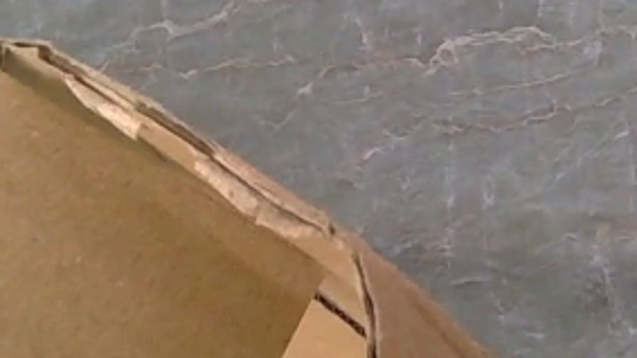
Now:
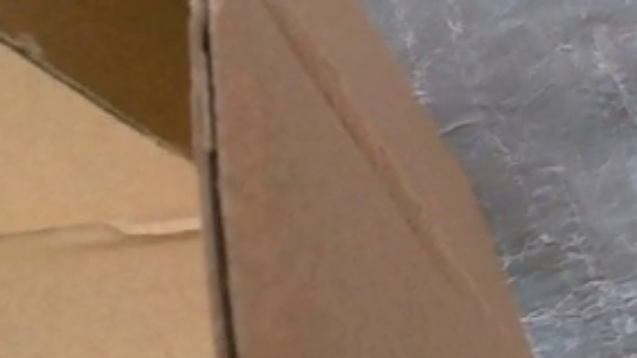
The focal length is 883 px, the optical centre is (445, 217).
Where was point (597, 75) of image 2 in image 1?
[590, 265]
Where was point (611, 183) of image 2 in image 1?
out of view
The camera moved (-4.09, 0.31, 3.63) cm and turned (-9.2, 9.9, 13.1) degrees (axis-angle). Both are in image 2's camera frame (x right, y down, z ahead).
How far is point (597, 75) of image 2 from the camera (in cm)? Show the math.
Match in image 1: (590, 265)
Lens distortion: small
With the camera's turn undone = (590, 265) rotated by (9.2, -9.9, -13.1) degrees = (428, 107)
Parallax in x = 428 - 597 = -169 px
Pixels from centre = 428 - 445 = -17 px
Depth = (focal length · move right - pixels from centre · move ahead) / parallax = (883 · (-4.09) - (-17) · 3.63) / (-169) = (-3611.47 - (-61.71)) / (-169) = -3549.76 / (-169) = 21.0 cm
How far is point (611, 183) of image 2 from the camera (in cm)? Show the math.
Match in image 1: out of view, so can't triangulate
Depth by eye ≈ 20.8 cm
